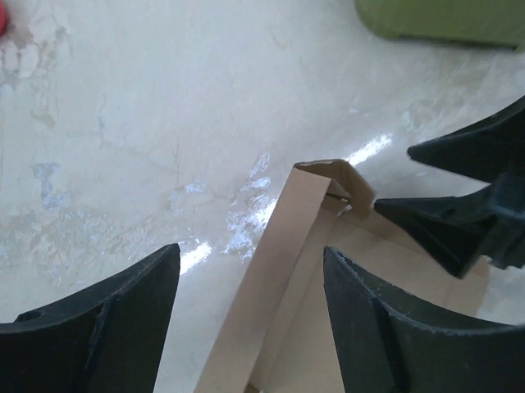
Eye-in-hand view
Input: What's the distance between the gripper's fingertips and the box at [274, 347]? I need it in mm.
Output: 215
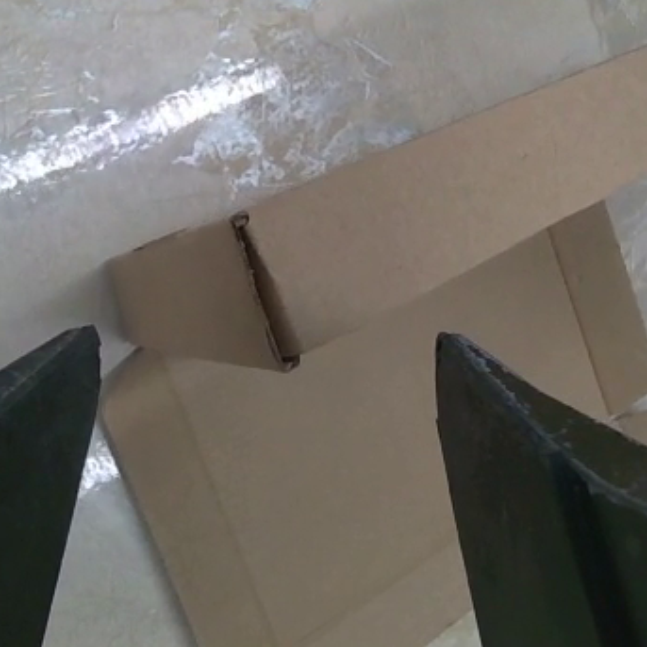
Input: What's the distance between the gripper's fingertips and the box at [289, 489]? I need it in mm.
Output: 150
